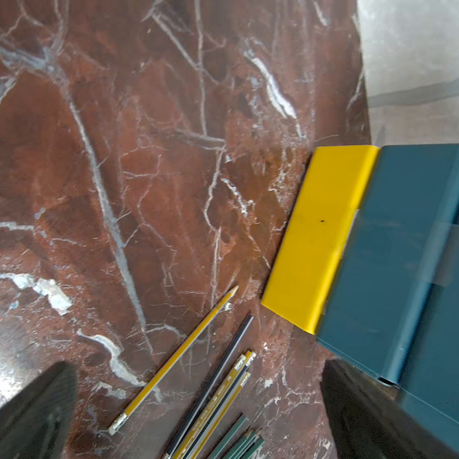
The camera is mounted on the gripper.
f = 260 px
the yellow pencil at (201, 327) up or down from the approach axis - down
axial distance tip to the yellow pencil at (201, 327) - 0.138 metres
